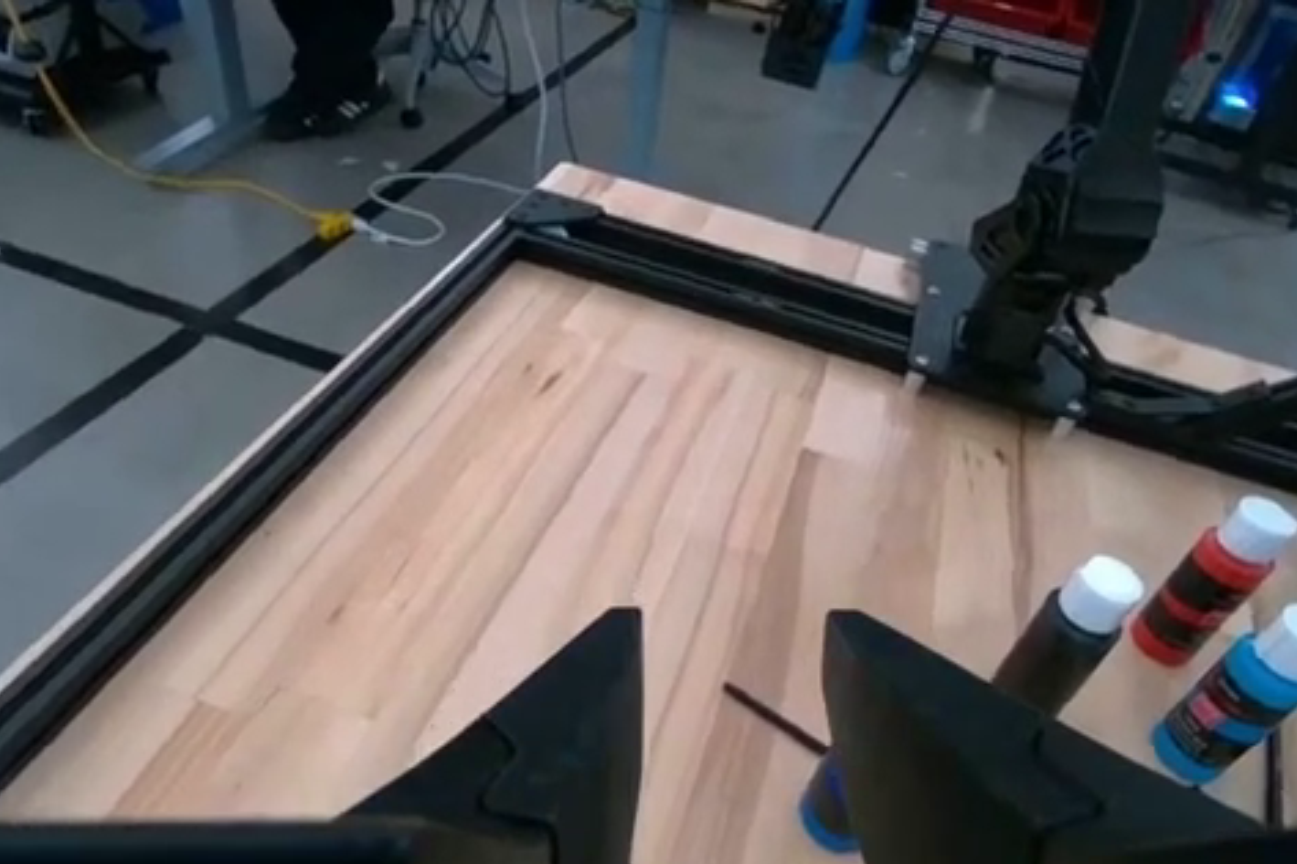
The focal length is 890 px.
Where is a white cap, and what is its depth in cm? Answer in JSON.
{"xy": [1103, 588], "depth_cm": 36.8}
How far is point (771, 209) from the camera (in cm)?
272.0
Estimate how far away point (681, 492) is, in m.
0.514
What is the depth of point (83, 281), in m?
1.963
